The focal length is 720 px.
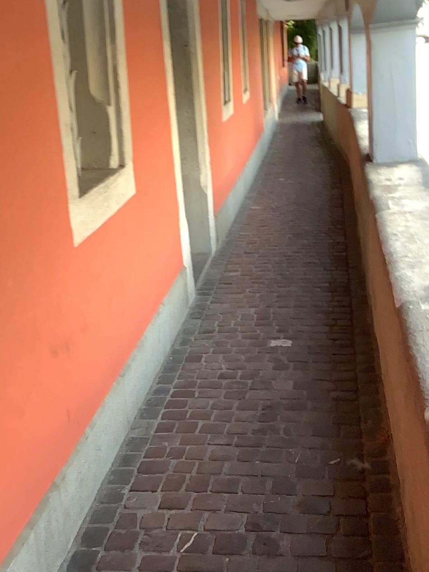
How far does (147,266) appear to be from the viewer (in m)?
3.41

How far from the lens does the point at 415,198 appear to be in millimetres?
3509

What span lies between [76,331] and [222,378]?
1013 mm

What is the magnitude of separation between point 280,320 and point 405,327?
1.72 meters

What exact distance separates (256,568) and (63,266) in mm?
1068

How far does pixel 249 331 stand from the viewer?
3.75 metres

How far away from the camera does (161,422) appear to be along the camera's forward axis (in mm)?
2887

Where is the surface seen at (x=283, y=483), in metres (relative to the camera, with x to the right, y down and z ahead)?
(0.23, 0.66, 2.41)

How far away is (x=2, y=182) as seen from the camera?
1.85 meters

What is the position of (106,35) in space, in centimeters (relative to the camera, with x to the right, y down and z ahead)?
(-44, -102, 297)

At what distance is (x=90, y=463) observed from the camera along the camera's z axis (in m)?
2.39

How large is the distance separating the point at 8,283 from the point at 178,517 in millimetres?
933

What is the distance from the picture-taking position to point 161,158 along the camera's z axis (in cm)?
370

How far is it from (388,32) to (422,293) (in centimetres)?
280

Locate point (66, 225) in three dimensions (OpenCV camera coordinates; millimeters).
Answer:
(-471, -192, 2327)

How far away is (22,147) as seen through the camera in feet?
6.51

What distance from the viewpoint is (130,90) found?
3.17m
